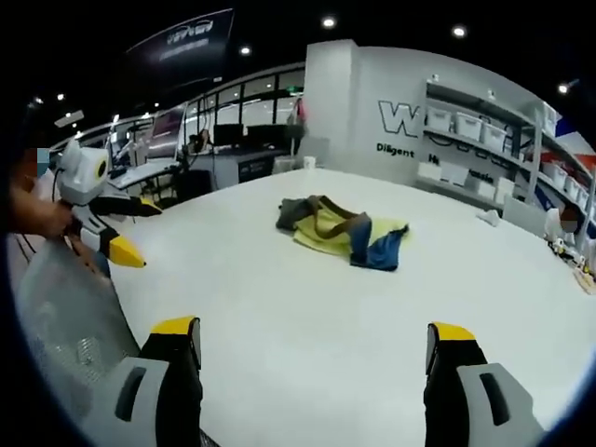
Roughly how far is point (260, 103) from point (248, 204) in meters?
3.953

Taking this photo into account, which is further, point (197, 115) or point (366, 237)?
point (197, 115)

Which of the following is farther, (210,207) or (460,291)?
(210,207)

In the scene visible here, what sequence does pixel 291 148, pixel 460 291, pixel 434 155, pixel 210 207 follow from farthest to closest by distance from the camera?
pixel 291 148 → pixel 434 155 → pixel 210 207 → pixel 460 291

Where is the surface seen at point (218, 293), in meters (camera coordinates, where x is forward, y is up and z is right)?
(0.249, -0.086, -0.128)

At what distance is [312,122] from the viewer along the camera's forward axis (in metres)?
2.438

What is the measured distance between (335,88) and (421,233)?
252.4 cm

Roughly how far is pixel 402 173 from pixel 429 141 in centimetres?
61.0

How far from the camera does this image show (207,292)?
0.812 ft

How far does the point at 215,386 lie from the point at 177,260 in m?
0.250

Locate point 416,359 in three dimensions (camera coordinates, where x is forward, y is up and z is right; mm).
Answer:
(167, -145, 123)

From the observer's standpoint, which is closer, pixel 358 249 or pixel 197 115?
pixel 358 249

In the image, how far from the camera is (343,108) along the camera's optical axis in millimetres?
2180

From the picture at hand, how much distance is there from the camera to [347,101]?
211.5 centimetres

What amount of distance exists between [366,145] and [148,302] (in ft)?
9.210

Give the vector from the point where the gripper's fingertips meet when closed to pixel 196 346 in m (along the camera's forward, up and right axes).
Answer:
(-0.048, -0.005, -0.072)

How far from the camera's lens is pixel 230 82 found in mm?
3320

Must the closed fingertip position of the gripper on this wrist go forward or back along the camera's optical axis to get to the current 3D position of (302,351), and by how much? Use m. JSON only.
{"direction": "forward", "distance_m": 0.057}

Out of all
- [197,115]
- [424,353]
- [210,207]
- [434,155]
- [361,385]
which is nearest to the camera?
[361,385]

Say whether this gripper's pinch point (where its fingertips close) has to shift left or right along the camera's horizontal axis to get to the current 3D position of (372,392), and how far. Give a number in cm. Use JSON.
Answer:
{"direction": "right", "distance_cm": 5.0}

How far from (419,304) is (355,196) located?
0.515m

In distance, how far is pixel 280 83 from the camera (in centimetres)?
302.5

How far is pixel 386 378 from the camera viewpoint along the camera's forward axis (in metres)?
0.151

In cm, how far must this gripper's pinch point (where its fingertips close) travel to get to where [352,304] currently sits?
13.8

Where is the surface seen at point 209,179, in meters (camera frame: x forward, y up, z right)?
(2.318, 0.716, -1.332)

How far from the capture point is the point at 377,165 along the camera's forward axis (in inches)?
98.38

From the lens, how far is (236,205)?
55.9 centimetres
